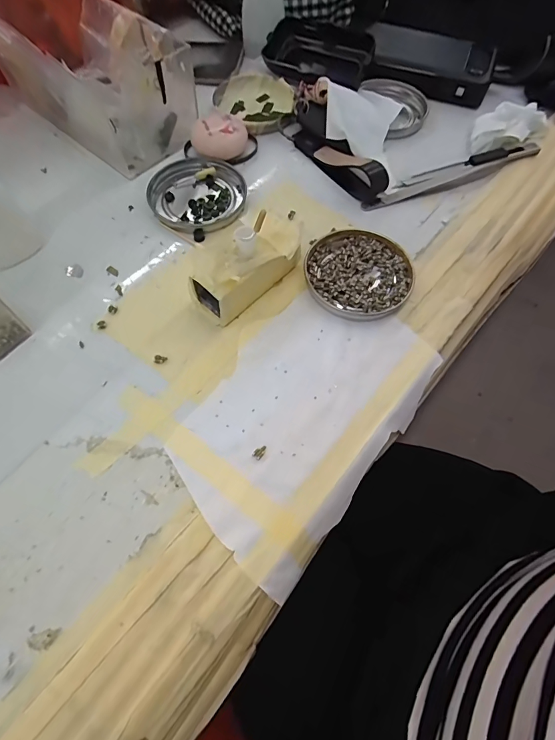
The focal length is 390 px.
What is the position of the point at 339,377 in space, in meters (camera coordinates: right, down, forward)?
(0.041, 0.005, 0.255)

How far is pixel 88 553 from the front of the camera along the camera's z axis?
0.209 metres

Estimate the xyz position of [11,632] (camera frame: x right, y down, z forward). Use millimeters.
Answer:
(-133, 131, 194)

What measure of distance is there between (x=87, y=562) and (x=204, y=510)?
0.066 meters

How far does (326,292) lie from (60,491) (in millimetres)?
213

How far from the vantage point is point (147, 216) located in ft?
1.032

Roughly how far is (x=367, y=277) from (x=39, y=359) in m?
0.235

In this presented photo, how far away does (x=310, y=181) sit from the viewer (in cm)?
34.2

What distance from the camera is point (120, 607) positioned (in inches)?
7.70

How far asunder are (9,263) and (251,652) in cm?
30.3

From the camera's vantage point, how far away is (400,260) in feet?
0.963

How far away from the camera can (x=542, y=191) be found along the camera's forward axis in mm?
336

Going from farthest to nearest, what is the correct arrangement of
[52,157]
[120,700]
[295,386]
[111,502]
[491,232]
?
[52,157]
[491,232]
[295,386]
[111,502]
[120,700]

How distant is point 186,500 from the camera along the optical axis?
221mm

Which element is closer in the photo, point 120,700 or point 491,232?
point 120,700

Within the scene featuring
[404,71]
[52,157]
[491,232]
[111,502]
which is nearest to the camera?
[111,502]

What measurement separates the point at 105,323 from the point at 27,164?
190mm

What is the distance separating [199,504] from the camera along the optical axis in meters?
0.220

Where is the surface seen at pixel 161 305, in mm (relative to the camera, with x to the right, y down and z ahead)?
(-83, -46, 279)

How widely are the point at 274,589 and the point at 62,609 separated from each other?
0.356 ft

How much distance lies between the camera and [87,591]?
201 mm

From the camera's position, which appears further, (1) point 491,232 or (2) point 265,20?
(2) point 265,20

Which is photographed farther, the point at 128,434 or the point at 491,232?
the point at 491,232
